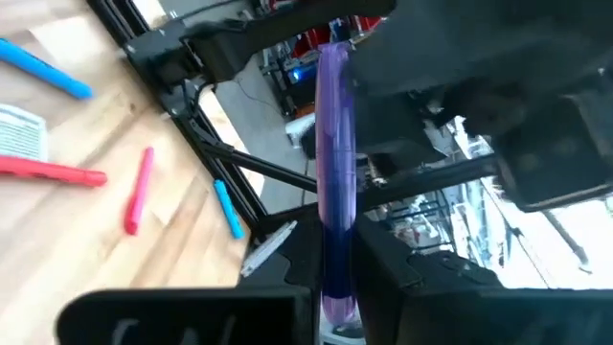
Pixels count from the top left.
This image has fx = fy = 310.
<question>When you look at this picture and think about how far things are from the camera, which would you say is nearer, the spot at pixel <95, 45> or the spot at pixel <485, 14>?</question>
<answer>spot at pixel <485, 14></answer>
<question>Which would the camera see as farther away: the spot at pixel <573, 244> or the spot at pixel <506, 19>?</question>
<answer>spot at pixel <573, 244></answer>
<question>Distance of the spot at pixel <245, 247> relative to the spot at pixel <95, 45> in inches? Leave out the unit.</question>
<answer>17</answer>
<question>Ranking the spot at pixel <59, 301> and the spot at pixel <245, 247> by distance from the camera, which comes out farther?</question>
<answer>spot at pixel <245, 247></answer>
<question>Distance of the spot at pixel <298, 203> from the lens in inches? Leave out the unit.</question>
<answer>148</answer>
